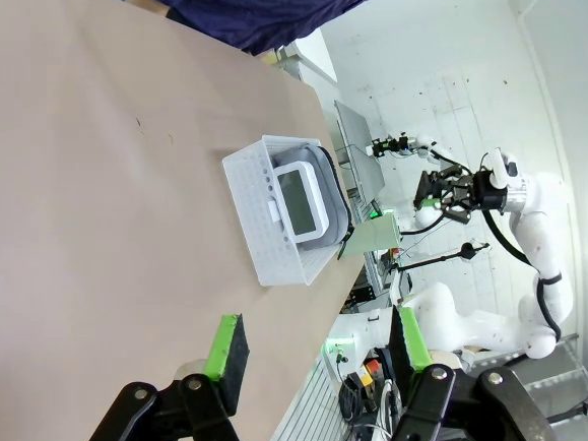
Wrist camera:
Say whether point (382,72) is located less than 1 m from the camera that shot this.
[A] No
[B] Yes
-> A
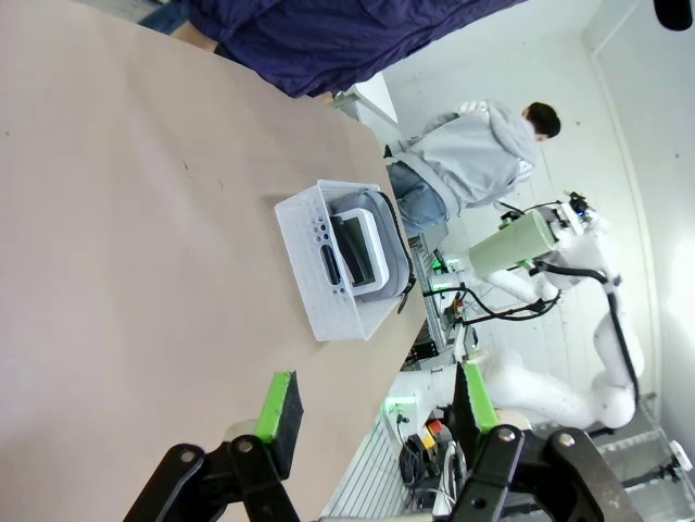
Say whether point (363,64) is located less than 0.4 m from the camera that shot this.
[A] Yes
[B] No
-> B
